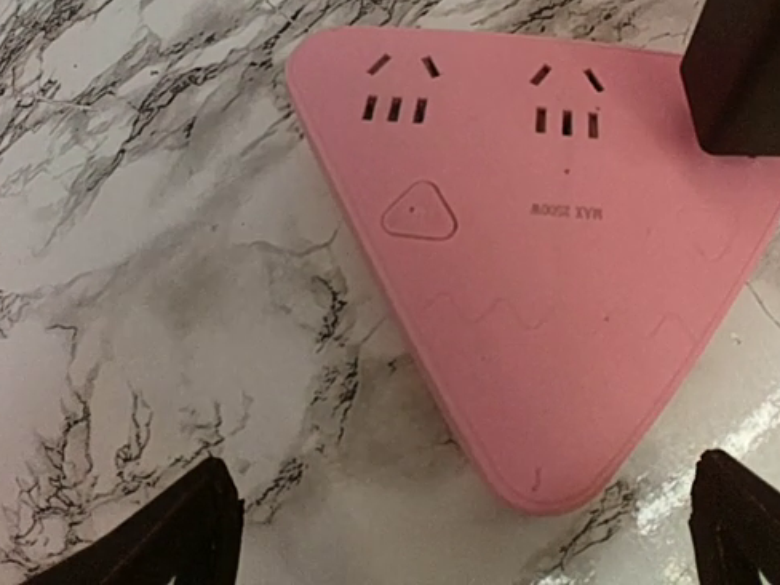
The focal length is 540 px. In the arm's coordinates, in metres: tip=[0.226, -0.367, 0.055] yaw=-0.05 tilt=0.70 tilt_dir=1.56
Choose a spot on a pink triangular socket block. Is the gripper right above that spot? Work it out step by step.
Pink triangular socket block: pixel (557, 242)
Going straight down, the gripper lands at: (471, 451)
Gap right in the picture ≈ 0.021 m
Gap up in the picture ≈ 0.050 m
Picture right, in the arm's axes = (cos(yaw), sin(yaw)) = (cos(-0.05), sin(-0.05)) = (0.999, -0.050)
Picture up, in the arm's axes = (-sin(yaw), cos(yaw)) = (0.050, 0.999)
Move = gap right · picture right + gap up · picture up = 0.021 · (0.999, -0.050) + 0.050 · (0.050, 0.999) = (0.023, 0.049) m
Target = tip + move = (0.226, -0.367) + (0.023, 0.049) = (0.249, -0.318) m
Length of the move = √(0.023² + 0.049²) = 0.054 m
Lined up (within 0.02 m)? 0.054 ≥ 0.02, so no
